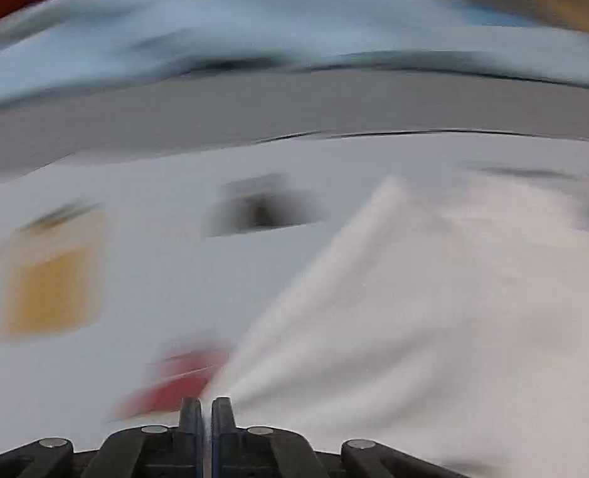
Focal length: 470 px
Depth check: which is nearer the camera, the spot at <372, 96> or the table cover near <46, 289>?
The table cover near <46, 289>
Depth check: which is nearer the camera, the spot at <291, 244> or the spot at <21, 373>?
The spot at <21, 373>
Depth check: which is nearer the camera, the spot at <503, 95> or the spot at <127, 327>?
The spot at <127, 327>
How far does the spot at <101, 275> lie from the point of view of this shot?
32.3 cm
Depth reading at the spot at <59, 311>?
29.6 cm
how far away is the spot at <372, 96> from the table cover near <46, 289>
42.4 cm
